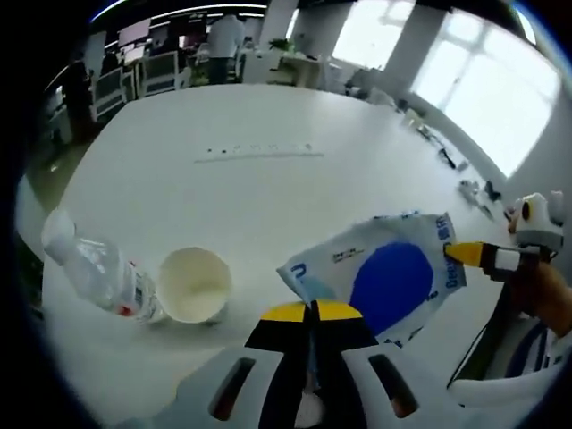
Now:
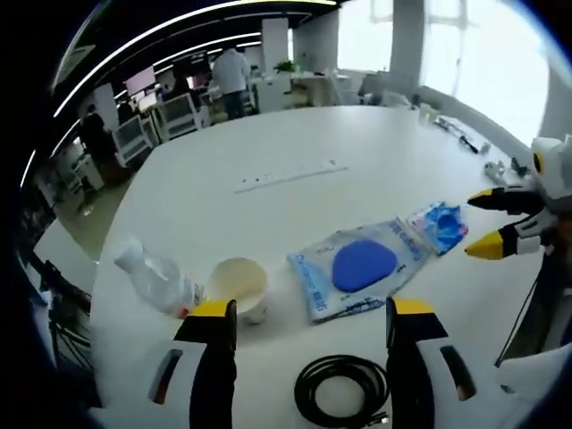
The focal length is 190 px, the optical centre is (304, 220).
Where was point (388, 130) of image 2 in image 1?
[370, 126]
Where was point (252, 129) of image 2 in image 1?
[230, 97]
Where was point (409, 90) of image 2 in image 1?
[398, 94]
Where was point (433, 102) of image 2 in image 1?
[419, 110]
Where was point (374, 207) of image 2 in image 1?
[346, 203]
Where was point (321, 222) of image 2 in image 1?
[286, 211]
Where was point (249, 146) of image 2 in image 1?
[223, 114]
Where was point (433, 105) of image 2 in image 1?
[418, 112]
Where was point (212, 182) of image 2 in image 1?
[175, 148]
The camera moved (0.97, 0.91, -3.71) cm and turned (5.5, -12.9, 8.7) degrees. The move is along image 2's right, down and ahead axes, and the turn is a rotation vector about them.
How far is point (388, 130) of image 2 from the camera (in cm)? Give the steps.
Match in image 1: (370, 126)
Lens distortion: too large to triangulate
Estimated depth ≈ 67.5 cm
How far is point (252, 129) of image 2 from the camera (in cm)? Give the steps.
Match in image 1: (230, 97)
Lens distortion: too large to triangulate
Estimated depth ≈ 68.1 cm
